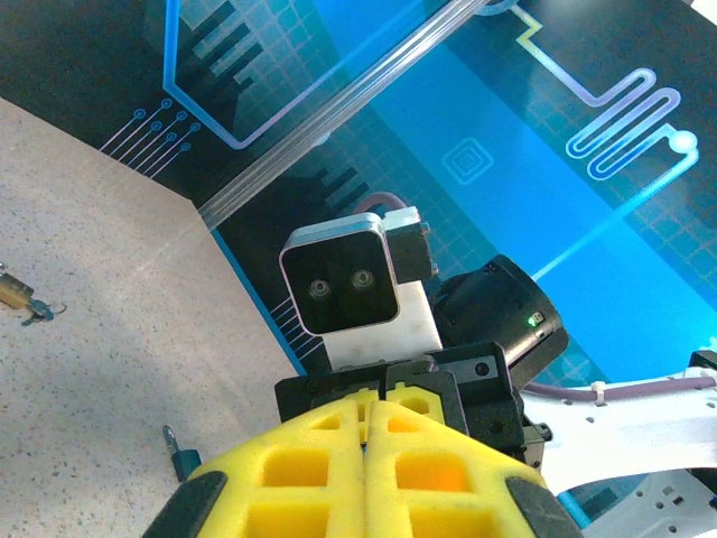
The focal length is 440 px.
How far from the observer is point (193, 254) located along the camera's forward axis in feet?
2.339

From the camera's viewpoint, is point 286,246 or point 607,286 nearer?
point 286,246

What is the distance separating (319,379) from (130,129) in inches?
25.45

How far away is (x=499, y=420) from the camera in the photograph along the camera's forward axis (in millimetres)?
178

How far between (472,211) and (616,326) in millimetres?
305

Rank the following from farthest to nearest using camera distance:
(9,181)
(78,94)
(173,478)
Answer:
(78,94) → (9,181) → (173,478)

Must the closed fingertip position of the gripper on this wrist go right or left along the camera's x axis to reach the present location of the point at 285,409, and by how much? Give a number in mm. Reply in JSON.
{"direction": "left", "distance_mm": 33}

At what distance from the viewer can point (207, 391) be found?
0.489 meters

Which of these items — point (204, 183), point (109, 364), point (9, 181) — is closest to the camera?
point (109, 364)

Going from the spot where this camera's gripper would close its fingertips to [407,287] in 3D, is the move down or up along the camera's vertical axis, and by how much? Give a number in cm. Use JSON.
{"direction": "up", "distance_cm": 2.6}

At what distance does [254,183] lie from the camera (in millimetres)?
903

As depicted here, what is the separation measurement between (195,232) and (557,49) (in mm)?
749

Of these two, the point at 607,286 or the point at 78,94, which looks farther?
the point at 607,286

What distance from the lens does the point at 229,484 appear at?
2.44 inches

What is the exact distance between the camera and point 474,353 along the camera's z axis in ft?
0.628

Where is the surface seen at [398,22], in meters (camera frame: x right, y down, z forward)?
(0.076, -0.469, 0.828)

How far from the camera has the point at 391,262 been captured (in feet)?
0.580

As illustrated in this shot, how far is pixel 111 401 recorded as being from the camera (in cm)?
35.8

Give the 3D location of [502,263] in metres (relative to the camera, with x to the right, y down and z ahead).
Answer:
(0.086, -0.003, 0.261)

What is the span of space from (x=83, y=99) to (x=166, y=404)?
0.446 metres

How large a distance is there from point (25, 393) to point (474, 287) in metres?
0.311

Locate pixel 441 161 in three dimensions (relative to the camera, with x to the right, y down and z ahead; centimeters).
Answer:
(15.9, -20.2, 83.0)

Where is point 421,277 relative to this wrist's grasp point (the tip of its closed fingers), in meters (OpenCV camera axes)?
(0.025, -0.030, 0.090)

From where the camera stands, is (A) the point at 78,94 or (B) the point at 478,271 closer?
(B) the point at 478,271

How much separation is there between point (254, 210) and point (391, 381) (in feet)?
2.629

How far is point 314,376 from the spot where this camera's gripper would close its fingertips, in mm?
97

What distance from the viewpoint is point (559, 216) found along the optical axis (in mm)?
755
